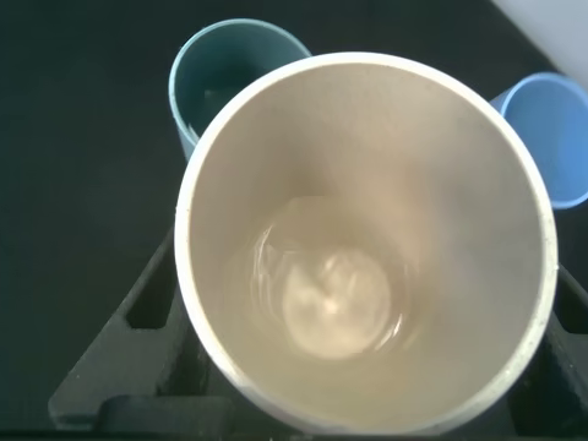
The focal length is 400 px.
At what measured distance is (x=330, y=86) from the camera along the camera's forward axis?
8.9 centimetres

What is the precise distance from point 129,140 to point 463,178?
23.2 centimetres

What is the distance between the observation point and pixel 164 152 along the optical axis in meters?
0.273

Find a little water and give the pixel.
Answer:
(335,294)

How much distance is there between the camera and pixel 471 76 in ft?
1.087

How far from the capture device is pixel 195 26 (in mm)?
284

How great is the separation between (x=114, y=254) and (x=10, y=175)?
7.6cm

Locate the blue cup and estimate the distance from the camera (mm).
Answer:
(561, 129), 249 mm

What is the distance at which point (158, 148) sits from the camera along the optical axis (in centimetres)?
27.2

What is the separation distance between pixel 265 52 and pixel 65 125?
142mm

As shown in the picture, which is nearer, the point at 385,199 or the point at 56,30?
the point at 385,199

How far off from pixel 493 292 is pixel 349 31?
0.276 m

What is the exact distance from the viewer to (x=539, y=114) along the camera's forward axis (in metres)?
0.252

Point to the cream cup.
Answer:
(366, 239)

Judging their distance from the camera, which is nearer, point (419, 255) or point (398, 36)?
point (419, 255)

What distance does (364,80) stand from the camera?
88 millimetres

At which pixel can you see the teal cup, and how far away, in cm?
[224, 74], 22.8 cm

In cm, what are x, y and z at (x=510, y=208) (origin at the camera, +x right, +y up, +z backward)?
(4.7, 0.3, -8.4)

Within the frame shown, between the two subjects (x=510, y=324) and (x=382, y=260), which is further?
(x=382, y=260)

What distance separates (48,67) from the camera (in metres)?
0.261

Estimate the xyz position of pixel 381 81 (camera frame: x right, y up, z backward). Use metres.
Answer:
(0.020, 0.031, -0.088)
